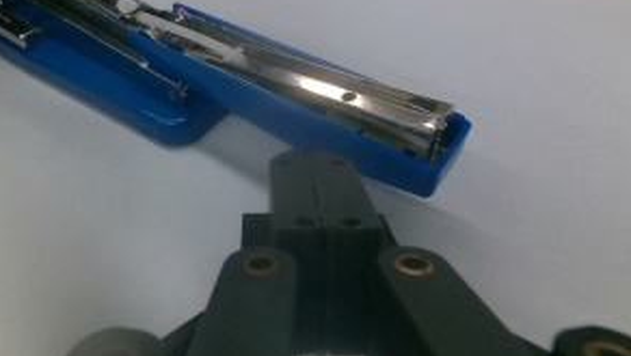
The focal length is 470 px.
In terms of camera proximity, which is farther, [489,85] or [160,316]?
[489,85]

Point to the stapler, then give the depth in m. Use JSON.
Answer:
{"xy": [219, 74], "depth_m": 0.142}

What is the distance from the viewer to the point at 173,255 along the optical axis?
0.137 metres

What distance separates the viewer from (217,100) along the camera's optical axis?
0.152 m

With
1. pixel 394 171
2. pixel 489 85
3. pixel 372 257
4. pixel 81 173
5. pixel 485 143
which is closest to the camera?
pixel 372 257

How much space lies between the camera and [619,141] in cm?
17.9

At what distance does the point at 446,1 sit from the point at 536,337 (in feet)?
0.550

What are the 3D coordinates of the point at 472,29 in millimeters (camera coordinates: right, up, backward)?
(71, 69, -221)

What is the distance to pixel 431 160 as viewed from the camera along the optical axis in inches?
4.80

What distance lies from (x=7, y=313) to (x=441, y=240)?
4.98 inches

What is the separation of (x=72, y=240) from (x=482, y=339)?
12.5cm

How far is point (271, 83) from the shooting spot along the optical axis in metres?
0.139

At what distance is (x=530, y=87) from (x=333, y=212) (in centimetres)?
15.0

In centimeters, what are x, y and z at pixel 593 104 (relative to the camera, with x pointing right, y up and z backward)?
(10.6, 2.9, -19.1)

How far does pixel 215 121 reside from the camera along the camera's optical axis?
0.558ft

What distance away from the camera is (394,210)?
153 mm

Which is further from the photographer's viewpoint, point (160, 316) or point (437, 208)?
point (437, 208)

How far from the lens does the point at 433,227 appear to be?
15.0cm
